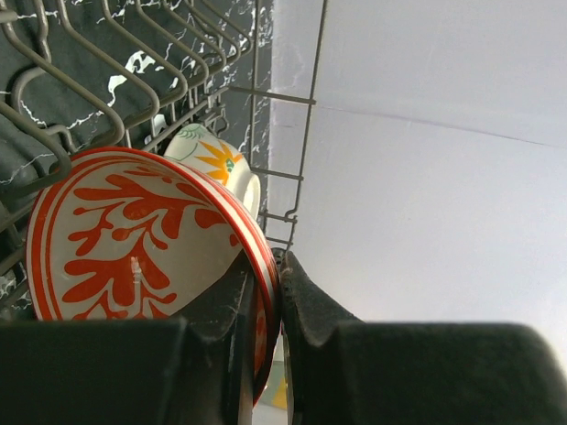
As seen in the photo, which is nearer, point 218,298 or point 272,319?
point 218,298

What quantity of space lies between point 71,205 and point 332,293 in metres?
0.83

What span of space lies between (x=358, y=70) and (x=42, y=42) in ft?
1.62

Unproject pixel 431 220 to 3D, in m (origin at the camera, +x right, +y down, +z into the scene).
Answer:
(0.291, 0.015, 0.711)

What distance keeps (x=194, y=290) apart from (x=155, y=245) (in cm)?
2.7

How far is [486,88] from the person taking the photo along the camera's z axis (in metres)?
0.54

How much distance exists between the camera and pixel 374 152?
643mm

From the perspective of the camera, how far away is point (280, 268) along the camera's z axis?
0.12 meters

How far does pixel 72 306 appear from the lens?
0.15 meters

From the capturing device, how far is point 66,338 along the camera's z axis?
0.107ft

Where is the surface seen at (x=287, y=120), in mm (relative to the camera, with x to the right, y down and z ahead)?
(6, -162, 631)

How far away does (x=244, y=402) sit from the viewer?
8.1cm

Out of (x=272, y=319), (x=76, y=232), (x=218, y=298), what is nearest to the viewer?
(x=218, y=298)

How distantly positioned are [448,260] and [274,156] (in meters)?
0.43

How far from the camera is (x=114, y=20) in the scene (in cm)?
17.7

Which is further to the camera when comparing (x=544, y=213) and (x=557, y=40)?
(x=544, y=213)

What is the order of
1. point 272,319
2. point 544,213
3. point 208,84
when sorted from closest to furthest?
point 272,319 < point 208,84 < point 544,213

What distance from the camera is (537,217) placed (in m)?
0.66

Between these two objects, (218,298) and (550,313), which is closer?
(218,298)

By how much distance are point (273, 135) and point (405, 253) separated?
384 mm

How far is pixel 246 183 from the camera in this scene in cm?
27.0

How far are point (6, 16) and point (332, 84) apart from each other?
0.51m

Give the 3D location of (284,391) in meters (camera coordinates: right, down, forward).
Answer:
(0.002, 0.444, 0.887)
